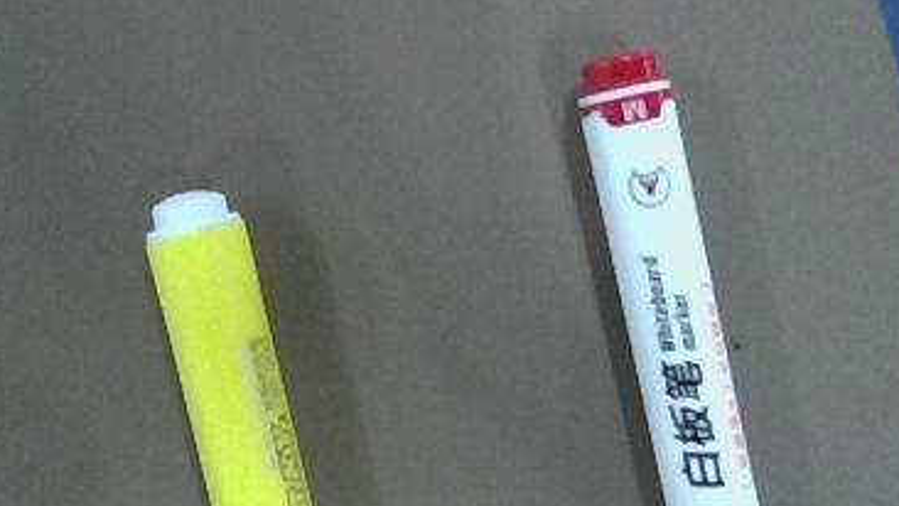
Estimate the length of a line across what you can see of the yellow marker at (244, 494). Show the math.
Real span: about 1.5 cm
Edge pixels: (209, 503), (307, 480)
Apparent span = sqrt((307 - 209)^2 + (503 - 480)^2) = 101 px
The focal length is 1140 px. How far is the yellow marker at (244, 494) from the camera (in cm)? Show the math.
Depth = focal length * real span / apparent span = 1140 * 1.5 / 101 = 16.9 cm
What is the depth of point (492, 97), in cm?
18.4
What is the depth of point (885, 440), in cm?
18.8
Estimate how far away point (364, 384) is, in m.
0.183
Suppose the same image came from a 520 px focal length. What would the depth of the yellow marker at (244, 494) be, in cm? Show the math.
Depth = focal length * real span / apparent span = 520 * 1.5 / 101 = 7.7 cm
